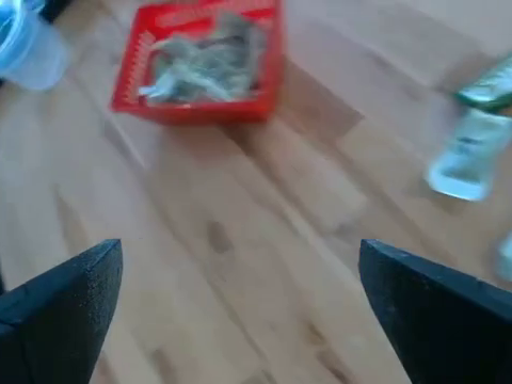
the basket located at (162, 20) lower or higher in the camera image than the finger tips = higher
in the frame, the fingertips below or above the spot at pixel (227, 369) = above
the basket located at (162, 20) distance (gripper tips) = 30.6 cm
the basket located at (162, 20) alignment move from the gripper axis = 6.0 cm left / 9.5 cm up
